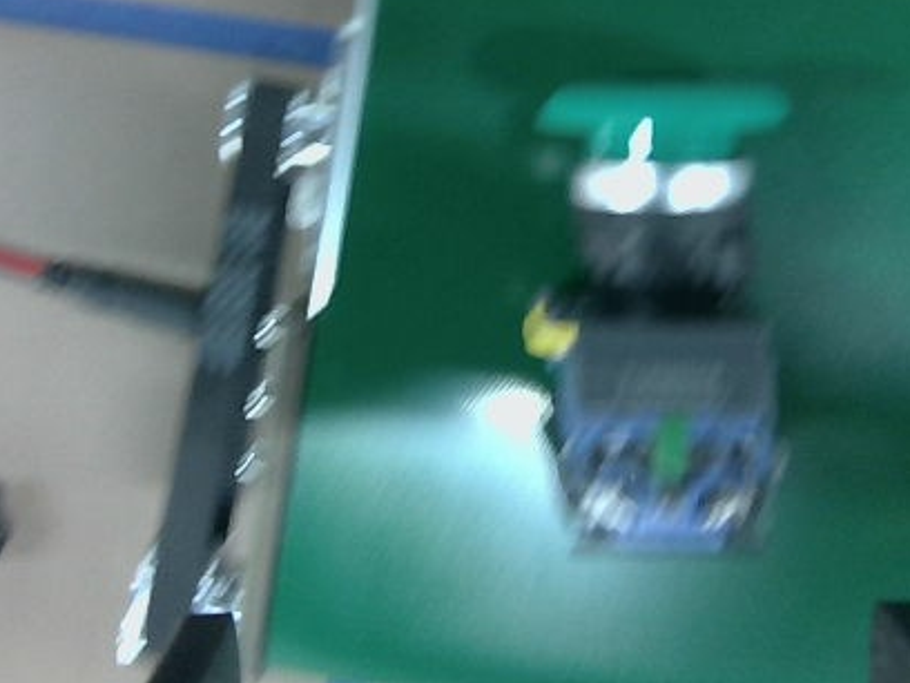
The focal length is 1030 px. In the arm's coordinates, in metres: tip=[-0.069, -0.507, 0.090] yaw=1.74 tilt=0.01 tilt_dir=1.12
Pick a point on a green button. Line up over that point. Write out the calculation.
Green button: at (661, 369)
Where the gripper would land: (533, 553)
Gap right in the picture ≈ 0.021 m
Gap up in the picture ≈ 0.036 m
Picture right, in the arm's axes = (cos(yaw), sin(yaw)) = (cos(1.74), sin(1.74)) = (-0.168, 0.986)
Picture up, in the arm's axes = (-sin(yaw), cos(yaw)) = (-0.986, -0.168)
Move = gap right * picture right + gap up * picture up = 0.021 * (-0.168, 0.986) + 0.036 * (-0.986, -0.168) = (-0.039, 0.015) m
New position = tip + move = (-0.069, -0.507) + (-0.039, 0.015) = (-0.108, -0.492) m
Distance to move = sqrt((-0.039)^2 + 0.015^2) = 0.042 m
Already lined up (within 0.02 m)? 0.042 >= 0.02, so no
